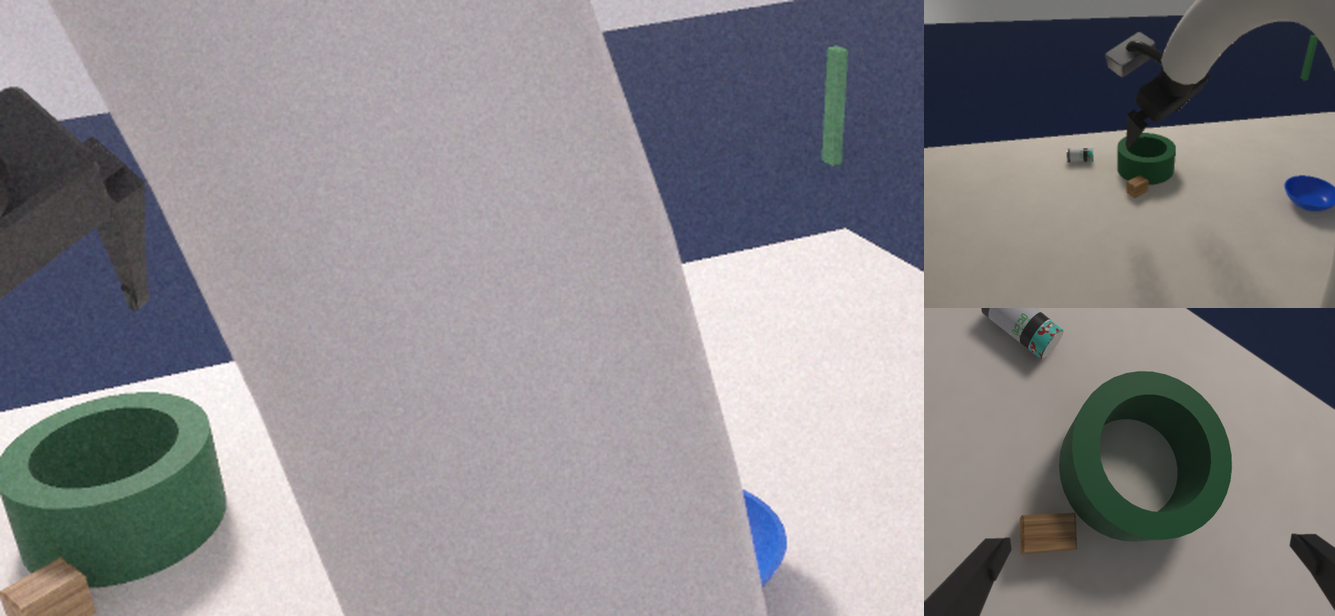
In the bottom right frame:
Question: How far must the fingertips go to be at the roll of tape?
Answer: Approx. 14.4 cm.

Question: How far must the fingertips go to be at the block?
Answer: Approx. 10.3 cm.

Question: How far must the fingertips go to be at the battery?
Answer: Approx. 17.9 cm.

